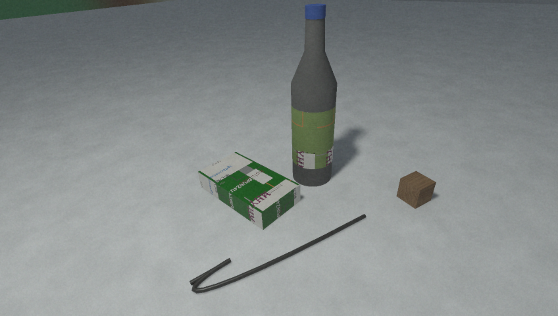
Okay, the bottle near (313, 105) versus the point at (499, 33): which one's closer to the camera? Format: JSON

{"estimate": "bottle near (313, 105)"}

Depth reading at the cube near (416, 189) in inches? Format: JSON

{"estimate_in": 19.0}

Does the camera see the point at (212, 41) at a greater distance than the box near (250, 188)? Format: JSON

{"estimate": true}

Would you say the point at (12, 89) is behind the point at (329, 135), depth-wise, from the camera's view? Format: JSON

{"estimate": true}

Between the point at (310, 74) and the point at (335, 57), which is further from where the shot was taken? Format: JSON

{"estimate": "point at (335, 57)"}

